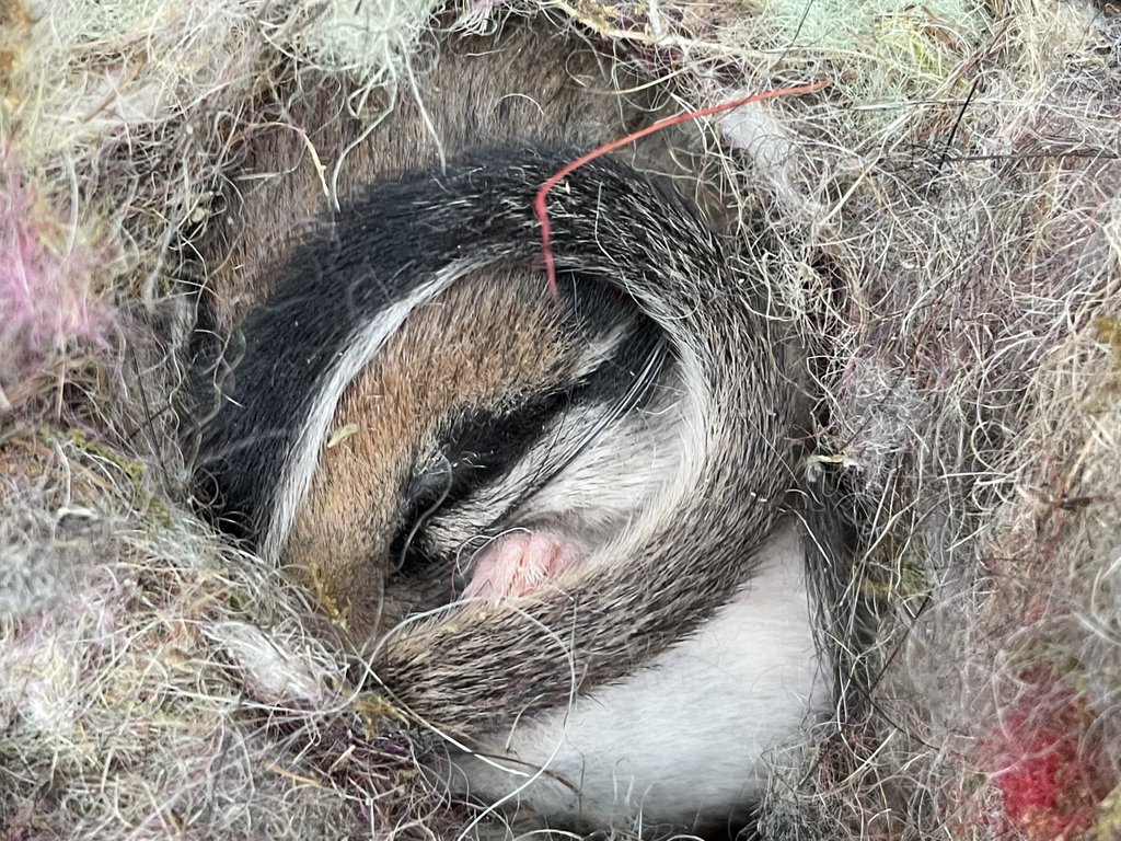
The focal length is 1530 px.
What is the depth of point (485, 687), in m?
0.153
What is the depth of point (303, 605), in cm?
15.4
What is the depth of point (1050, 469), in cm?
13.9
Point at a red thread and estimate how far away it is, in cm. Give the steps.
Location: (627, 139)
Edges: (541, 222), (825, 79)
Size in pixels = sqrt((825 - 541)^2 + (222 - 79)^2) = 318 px
Real size: about 3.3 cm
Distance from the camera = focal length * real size / size in pixels = 1530 * 3.3 / 318 = 15.9 cm
